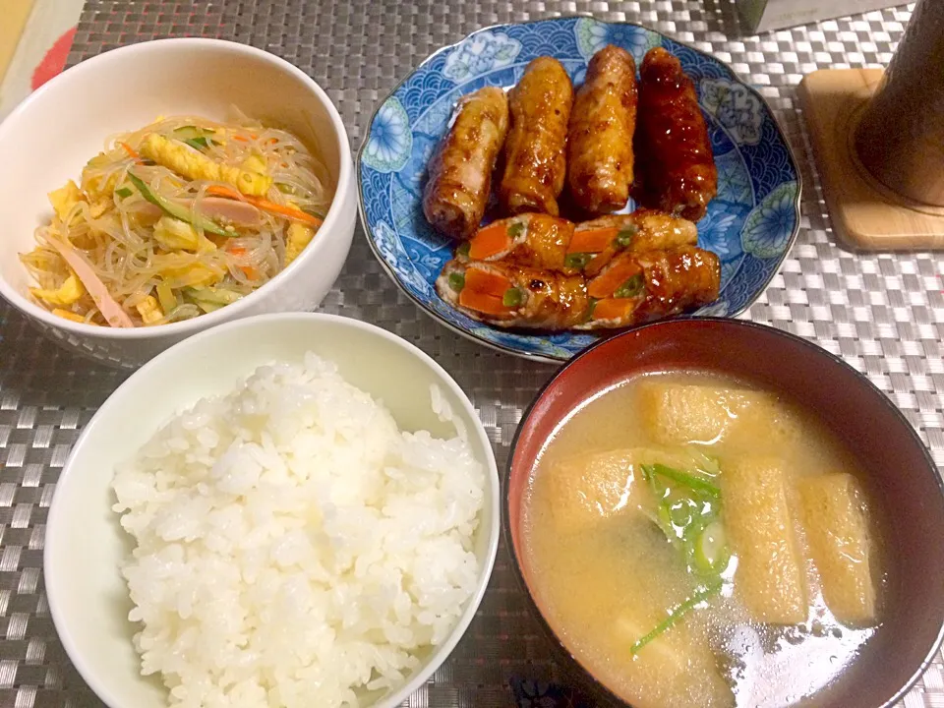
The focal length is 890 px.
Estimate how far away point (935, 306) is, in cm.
36.9
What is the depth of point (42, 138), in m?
0.336
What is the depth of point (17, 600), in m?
0.298
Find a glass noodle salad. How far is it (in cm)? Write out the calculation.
Pixel: (177, 221)
Edges: (29, 289), (322, 165)
Span in pixels = sqrt((322 - 29)^2 + (289 - 165)^2) = 318 px
Physical span: about 11.9 cm
Distance = focal length * physical span / span in pixels = 890 * 11.9 / 318 = 33.3 cm
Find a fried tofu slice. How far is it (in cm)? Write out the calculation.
Pixel: (764, 540)
Edges: (748, 459), (780, 622)
Span in pixels = sqrt((780 - 748)^2 + (622 - 459)^2) = 166 px
Physical span: about 5.1 cm
Distance = focal length * physical span / span in pixels = 890 * 5.1 / 166 = 27.3 cm
